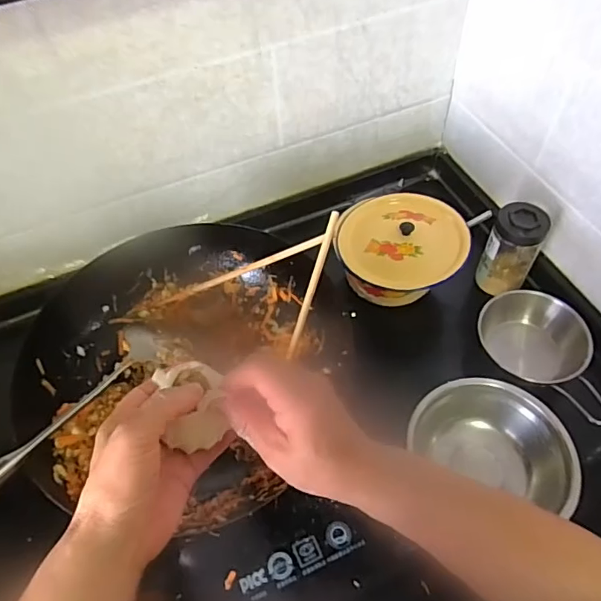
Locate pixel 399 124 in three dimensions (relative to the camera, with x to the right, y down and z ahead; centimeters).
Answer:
(15.2, -27.1, 77.4)

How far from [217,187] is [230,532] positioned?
44.8 cm

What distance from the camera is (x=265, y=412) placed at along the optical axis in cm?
32.3

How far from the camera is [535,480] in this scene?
55.2cm

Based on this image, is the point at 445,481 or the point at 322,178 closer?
the point at 445,481

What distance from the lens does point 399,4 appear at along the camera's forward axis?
63.0 cm

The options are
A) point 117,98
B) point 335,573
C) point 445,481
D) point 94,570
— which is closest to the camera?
point 94,570

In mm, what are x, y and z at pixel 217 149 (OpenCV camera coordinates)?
(-111, -202, 674)

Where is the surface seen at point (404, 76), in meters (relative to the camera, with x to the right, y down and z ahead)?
(0.147, -0.317, 0.710)

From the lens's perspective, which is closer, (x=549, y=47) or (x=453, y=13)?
(x=549, y=47)

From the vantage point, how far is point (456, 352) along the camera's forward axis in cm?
76.4

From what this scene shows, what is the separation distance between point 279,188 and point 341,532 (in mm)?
476

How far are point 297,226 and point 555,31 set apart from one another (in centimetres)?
43.1

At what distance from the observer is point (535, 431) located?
55.8cm

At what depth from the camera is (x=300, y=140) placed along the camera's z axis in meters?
0.716

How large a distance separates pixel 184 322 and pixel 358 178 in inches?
15.25

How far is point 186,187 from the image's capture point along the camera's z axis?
695 millimetres

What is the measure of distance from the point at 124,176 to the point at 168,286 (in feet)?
0.554

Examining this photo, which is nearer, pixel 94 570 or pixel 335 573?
pixel 94 570

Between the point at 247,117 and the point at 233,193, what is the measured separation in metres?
0.114

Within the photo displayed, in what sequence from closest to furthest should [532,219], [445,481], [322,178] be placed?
[445,481]
[532,219]
[322,178]

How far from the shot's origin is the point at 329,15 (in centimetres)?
60.2

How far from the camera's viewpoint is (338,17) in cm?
60.9
